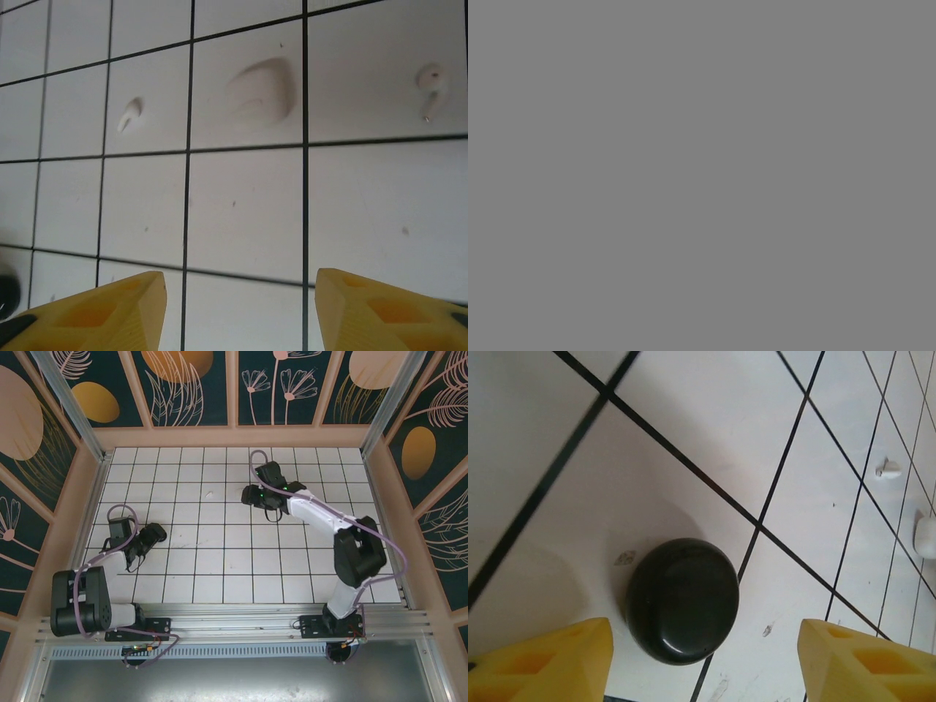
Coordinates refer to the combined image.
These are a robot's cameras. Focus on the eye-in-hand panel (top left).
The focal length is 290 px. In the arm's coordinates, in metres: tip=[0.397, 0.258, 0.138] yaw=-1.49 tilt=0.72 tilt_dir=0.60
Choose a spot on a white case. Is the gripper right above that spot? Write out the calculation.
White case: pixel (262, 91)
Going straight down, the gripper lands at: (309, 249)
Error right in the picture ≈ -0.028 m
Error up in the picture ≈ 0.120 m
Picture right, in the arm's axes = (cos(yaw), sin(yaw)) = (cos(-1.49), sin(-1.49)) = (0.081, -0.997)
Picture up, in the arm's axes = (-sin(yaw), cos(yaw)) = (0.997, 0.081)
Move = error right × picture right + error up × picture up = -0.028 × (0.081, -0.997) + 0.120 × (0.997, 0.081) = (0.117, 0.038) m
Target = tip + move = (0.397, 0.258) + (0.117, 0.038) = (0.514, 0.296) m
Length of the move = √(0.117² + 0.038²) = 0.123 m
Lined up (within 0.02 m)? 0.123 ≥ 0.02, so no
